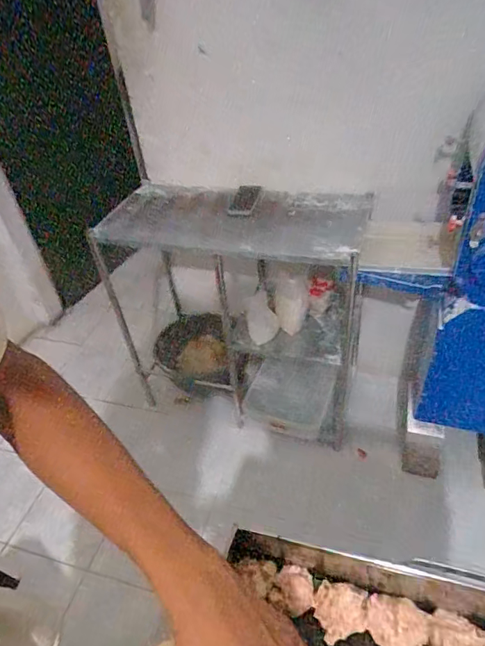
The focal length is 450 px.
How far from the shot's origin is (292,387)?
162.1 cm

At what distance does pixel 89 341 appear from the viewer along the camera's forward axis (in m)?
2.065

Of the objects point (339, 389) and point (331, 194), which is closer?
point (331, 194)

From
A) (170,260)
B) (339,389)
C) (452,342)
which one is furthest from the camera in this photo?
(170,260)

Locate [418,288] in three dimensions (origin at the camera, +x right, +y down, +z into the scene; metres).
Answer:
(0.476, -0.093, 1.211)

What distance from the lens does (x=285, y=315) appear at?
1.597m

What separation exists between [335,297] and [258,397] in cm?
47.7

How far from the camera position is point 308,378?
159.9 cm

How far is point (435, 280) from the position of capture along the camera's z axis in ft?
3.734

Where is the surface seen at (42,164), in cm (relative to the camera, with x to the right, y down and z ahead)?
(-57.5, -45.5, 128.9)

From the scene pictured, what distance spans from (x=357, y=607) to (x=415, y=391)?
1055 millimetres

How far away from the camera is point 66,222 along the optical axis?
1.399 meters

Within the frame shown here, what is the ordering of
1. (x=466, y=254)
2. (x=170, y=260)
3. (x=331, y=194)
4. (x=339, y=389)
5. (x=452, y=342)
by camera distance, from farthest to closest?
(x=170, y=260)
(x=339, y=389)
(x=331, y=194)
(x=452, y=342)
(x=466, y=254)

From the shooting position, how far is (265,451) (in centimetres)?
165.5

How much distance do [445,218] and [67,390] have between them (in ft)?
3.814

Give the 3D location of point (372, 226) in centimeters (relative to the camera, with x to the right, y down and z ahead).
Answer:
(40.4, -30.0, 138.9)

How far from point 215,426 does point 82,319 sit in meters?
0.869

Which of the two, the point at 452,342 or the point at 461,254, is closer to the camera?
the point at 461,254

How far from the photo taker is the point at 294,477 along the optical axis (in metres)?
1.618

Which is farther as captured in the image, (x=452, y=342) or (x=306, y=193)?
(x=306, y=193)

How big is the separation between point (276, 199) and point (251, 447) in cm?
89.8

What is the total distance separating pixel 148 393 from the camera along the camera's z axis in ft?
6.064

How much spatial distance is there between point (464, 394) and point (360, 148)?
0.777 metres
